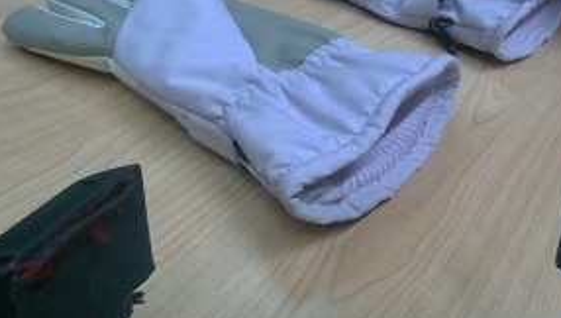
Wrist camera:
> I'd like the distance from the camera to the grey-palmed lilac glove near 291,120. No need to be exact. Write numbers in words.
Sixteen centimetres.
> what's the real distance the point at 220,122 to the grey-palmed lilac glove near 291,120
No need to be exact. Write numbers in words.
Three centimetres.
> Which is nearer to the camera, would you say: the point at 275,271 or the point at 220,122?
The point at 275,271.
> Along the viewing direction, how far away is the point at 218,291? No need to be exact. Write numbers in words.
Fourteen centimetres.
